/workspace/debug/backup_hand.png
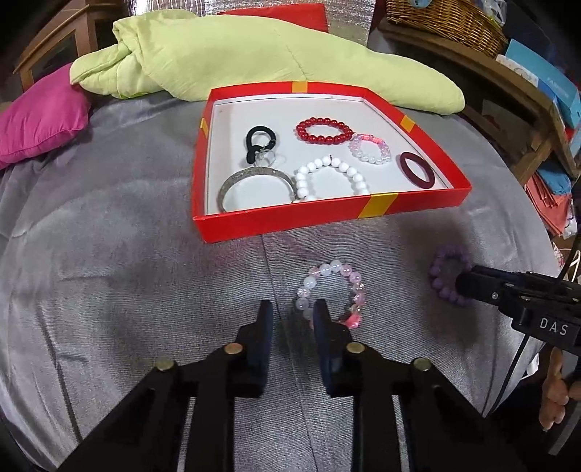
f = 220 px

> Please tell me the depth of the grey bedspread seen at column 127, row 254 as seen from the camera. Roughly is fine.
15 cm
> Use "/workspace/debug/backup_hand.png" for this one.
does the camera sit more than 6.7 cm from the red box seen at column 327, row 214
yes
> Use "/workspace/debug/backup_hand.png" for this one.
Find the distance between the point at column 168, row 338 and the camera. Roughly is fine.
12 cm
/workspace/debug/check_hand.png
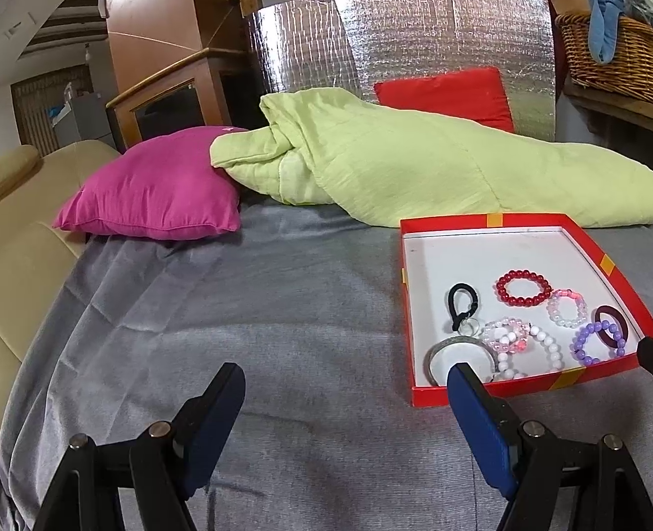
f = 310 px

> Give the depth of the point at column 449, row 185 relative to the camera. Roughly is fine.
42 cm
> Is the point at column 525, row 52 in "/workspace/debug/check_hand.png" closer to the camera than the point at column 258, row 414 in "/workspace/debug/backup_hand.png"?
no
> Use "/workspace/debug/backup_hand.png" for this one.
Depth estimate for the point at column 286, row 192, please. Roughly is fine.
18 cm
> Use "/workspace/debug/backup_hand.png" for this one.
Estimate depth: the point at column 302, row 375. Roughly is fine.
12 cm
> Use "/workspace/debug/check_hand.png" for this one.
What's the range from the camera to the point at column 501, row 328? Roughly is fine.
26 cm
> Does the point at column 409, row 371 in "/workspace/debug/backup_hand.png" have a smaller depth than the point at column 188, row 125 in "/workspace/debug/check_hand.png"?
yes
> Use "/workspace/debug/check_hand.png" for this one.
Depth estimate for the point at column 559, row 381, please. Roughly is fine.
18 cm
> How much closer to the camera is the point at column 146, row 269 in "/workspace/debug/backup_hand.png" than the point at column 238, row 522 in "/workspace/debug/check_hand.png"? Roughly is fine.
2 cm
